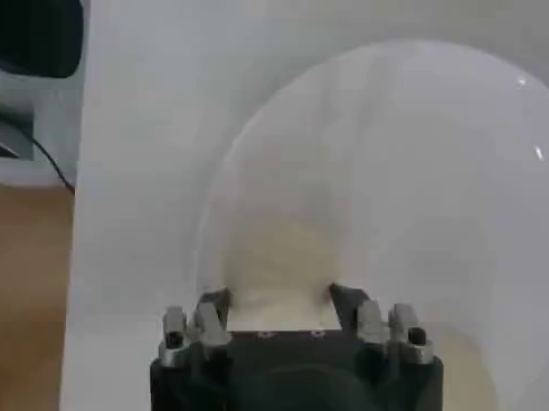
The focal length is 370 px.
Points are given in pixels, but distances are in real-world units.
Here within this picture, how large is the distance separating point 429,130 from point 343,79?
0.249ft

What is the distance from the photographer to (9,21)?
665 mm

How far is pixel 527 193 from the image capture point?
11.20 inches

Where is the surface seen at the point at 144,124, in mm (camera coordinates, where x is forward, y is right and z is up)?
(266, -94, 58)

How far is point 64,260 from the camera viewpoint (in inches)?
36.89

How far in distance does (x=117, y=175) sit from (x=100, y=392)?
0.510 feet

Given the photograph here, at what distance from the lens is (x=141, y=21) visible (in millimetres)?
268

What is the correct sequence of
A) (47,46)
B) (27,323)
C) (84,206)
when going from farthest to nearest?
(27,323)
(47,46)
(84,206)

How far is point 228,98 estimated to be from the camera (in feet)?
0.899

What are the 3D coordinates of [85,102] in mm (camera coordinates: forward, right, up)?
(262, -135, 74)

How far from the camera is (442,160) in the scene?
28.0 centimetres

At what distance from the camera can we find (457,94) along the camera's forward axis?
0.272 m

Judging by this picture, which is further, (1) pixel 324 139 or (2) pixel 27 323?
(2) pixel 27 323

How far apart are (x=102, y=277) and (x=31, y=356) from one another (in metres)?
0.901

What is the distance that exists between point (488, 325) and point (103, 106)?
1.094 feet

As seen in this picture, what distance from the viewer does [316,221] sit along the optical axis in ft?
0.883

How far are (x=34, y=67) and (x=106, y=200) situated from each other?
624 millimetres

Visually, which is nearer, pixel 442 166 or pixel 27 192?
pixel 442 166

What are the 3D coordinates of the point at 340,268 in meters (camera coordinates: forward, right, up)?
(0.272, 0.048, -0.046)

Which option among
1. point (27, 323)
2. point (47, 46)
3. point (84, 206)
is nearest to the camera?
point (84, 206)

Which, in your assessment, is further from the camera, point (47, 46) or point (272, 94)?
point (47, 46)

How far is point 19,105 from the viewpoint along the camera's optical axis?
758mm

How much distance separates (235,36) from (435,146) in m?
0.170
